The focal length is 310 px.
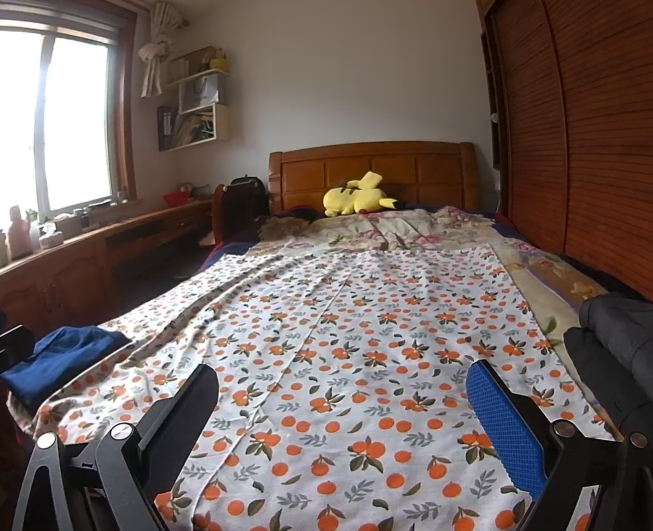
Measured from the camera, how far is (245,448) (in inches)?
14.08

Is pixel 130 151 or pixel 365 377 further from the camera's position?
pixel 130 151

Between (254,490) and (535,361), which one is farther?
(535,361)

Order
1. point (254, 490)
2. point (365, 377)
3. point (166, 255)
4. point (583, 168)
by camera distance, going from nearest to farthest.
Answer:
point (254, 490) → point (365, 377) → point (583, 168) → point (166, 255)

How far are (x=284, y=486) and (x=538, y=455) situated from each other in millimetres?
329

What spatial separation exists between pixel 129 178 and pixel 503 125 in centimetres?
247.2

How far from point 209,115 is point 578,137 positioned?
2.308 m

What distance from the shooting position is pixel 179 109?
2020 mm

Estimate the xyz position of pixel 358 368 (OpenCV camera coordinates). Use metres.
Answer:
(0.056, 0.182, 0.530)

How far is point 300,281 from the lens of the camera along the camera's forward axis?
1.025m

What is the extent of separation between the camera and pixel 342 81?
1.988 meters

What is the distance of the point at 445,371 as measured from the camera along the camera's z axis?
0.487 m

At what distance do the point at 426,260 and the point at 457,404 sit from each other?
2.460 feet

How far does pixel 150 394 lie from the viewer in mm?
466

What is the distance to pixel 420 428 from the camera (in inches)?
13.95

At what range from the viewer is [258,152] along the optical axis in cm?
225.9

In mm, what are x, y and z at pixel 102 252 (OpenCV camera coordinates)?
(-1093, -77, 1227)

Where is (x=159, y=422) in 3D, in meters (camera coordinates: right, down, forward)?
(-0.050, 0.046, 0.074)

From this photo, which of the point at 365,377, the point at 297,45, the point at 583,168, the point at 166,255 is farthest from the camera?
the point at 297,45

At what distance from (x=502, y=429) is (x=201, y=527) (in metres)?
0.350

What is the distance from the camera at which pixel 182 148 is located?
216.5 cm

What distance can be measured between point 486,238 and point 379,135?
45.48 inches

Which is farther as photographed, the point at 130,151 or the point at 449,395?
the point at 130,151
